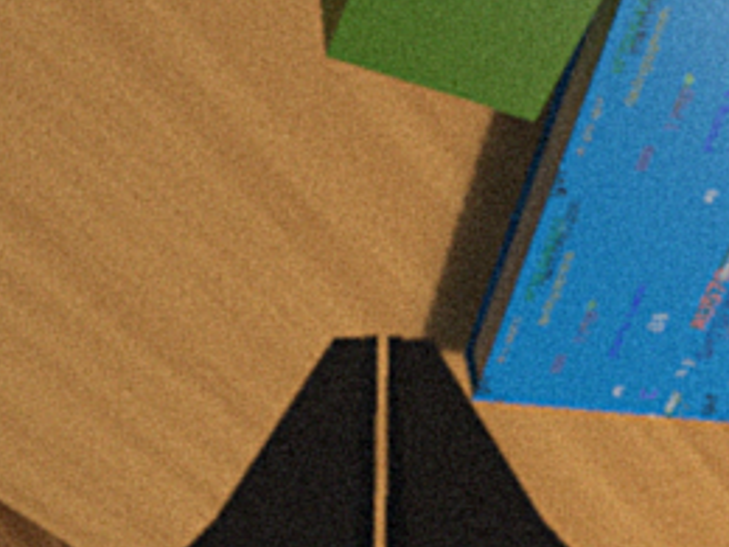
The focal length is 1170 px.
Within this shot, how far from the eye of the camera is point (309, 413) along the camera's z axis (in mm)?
105

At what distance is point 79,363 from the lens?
285 mm

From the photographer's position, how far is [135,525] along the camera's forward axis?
1.067 ft

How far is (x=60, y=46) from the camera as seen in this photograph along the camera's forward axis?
23.1 centimetres

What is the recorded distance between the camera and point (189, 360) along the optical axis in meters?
0.287

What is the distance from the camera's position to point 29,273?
0.873ft

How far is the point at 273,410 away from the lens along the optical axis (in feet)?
0.986

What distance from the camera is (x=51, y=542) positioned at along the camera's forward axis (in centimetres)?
33.1
